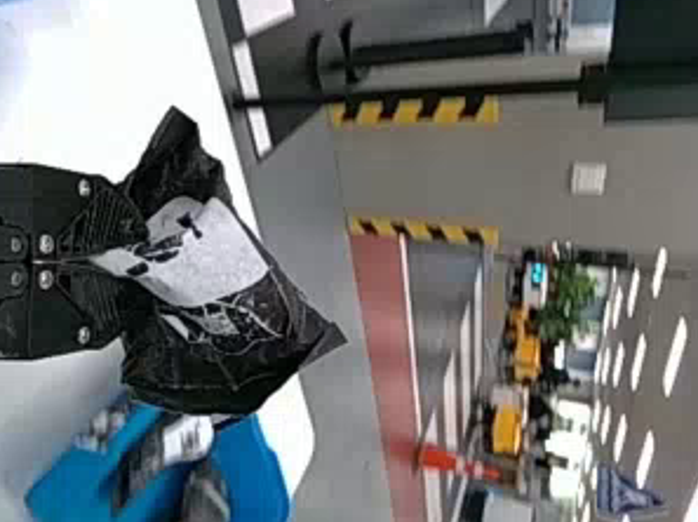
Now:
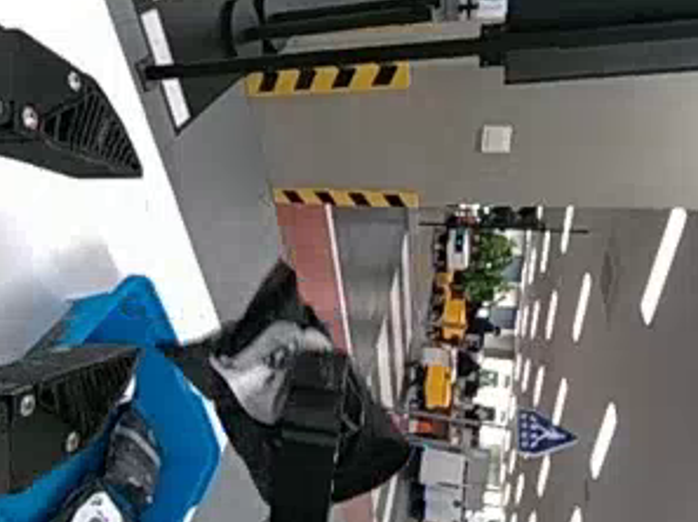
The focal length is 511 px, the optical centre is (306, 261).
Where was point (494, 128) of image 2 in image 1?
[586, 167]
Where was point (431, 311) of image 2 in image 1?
[502, 349]
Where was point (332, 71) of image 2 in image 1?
[416, 103]
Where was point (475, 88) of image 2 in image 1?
[569, 126]
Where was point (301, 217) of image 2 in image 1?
[375, 248]
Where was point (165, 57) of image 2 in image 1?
[252, 87]
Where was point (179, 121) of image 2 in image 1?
[262, 150]
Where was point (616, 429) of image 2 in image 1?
out of view
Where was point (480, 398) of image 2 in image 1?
[552, 443]
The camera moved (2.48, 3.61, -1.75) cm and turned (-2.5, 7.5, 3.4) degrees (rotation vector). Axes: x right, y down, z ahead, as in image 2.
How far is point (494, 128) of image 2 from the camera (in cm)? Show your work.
In image 1: (586, 167)
Lens distortion: small
Without the rotation = (586, 167) rotated by (2.5, -7.5, -3.4) degrees = (500, 136)
Disparity in y = 136 − 128 = 8 px, too small to triangulate
Estimated depth ≈ 228.2 cm
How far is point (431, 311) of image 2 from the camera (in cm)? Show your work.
In image 1: (502, 349)
Lens distortion: small
Without the rotation = (502, 349) rotated by (2.5, -7.5, -3.4) degrees = (432, 314)
Disparity in y = 314 − 311 = 3 px, too small to triangulate
Estimated depth ≈ 867.5 cm
